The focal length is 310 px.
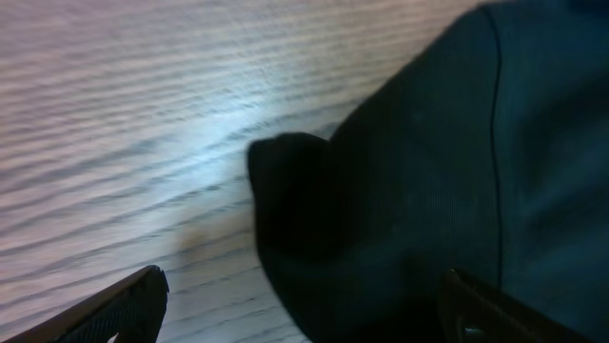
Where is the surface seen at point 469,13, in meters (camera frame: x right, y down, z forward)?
(0.074, -0.069, 0.135)

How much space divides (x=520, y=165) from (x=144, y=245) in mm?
176

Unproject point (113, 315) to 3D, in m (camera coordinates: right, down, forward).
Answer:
(-0.043, 0.033, 0.070)

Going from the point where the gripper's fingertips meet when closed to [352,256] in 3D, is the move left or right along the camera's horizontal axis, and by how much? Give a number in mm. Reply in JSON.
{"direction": "right", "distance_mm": 23}

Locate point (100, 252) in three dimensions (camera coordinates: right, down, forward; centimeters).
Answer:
(-8.7, 3.5, 13.3)

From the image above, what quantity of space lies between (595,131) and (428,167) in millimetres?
85

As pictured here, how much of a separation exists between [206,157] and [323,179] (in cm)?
5.2

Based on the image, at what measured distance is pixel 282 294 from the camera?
0.141m

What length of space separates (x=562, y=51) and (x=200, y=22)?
0.542ft

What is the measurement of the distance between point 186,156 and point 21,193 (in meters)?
0.069

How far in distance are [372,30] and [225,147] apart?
86 millimetres

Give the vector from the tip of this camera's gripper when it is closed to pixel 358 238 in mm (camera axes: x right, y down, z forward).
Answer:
(25, -4, 43)

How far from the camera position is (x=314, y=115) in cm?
14.1

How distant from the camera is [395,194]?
0.137m

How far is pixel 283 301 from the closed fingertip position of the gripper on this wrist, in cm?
5.4

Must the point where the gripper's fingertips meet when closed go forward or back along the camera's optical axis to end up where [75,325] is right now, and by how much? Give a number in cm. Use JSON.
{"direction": "back", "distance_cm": 3.5}

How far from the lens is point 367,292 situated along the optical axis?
0.462 feet

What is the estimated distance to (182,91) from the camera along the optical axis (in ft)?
0.439

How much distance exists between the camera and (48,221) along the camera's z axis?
13.0 cm

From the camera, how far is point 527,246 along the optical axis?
146mm

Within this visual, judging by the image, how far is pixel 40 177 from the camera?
12.9 centimetres

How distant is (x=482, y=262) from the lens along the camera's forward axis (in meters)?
0.144
